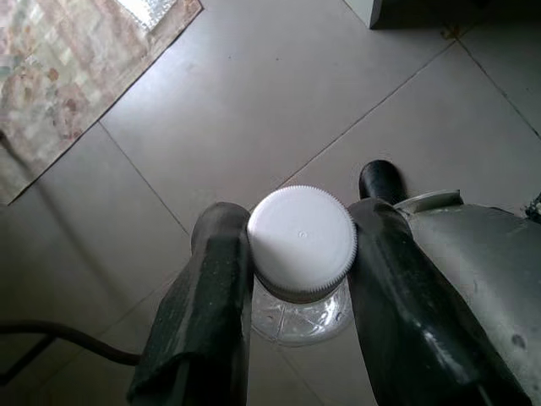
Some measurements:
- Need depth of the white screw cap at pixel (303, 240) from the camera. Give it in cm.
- 8.1cm
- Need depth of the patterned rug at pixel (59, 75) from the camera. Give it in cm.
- 70.3cm
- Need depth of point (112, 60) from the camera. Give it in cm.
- 67.2cm
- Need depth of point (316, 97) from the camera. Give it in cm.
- 60.9cm
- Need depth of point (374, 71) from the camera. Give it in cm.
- 58.5cm
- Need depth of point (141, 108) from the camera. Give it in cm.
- 67.4cm
